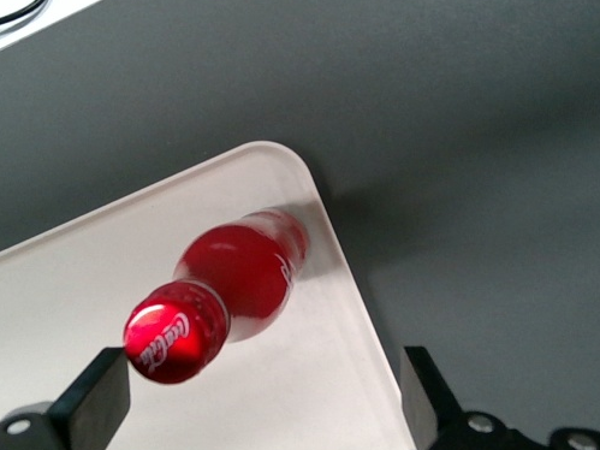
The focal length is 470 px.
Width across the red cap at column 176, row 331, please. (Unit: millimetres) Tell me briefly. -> roughly 31 millimeters
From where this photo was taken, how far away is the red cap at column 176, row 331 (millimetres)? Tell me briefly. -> Roughly 135 millimeters.
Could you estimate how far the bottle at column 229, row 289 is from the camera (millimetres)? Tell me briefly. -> 173 millimeters.
